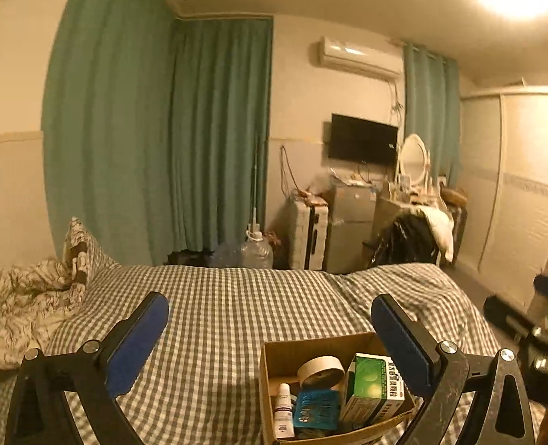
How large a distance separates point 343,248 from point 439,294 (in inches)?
60.37

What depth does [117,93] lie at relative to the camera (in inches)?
40.99

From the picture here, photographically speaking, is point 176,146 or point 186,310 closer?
point 186,310

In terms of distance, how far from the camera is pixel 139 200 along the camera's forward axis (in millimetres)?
1504

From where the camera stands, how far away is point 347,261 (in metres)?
2.11

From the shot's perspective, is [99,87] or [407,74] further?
[407,74]

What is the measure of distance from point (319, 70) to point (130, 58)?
1688mm

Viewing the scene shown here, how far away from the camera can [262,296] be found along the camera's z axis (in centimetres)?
67.2

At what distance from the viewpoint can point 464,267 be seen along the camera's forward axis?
2150 mm

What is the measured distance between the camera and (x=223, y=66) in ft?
6.46

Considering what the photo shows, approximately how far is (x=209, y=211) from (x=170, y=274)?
1.65 meters

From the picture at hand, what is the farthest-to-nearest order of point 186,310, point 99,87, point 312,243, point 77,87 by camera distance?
point 312,243 → point 99,87 → point 77,87 → point 186,310

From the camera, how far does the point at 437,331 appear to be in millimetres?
453

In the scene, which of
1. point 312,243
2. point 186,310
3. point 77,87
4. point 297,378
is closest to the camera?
point 297,378

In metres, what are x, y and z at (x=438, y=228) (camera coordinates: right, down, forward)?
(0.976, 0.031, 1.230)

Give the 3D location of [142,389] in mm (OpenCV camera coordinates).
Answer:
(-251, 320, 342)

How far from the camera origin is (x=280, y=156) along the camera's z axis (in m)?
2.24

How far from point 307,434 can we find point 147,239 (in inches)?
66.82

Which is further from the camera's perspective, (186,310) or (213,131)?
(213,131)

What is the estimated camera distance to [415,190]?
2.22 m

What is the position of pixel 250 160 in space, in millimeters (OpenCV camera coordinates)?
(-220, -579, 2233)

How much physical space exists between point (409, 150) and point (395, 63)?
939mm

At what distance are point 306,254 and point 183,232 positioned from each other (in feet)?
4.04
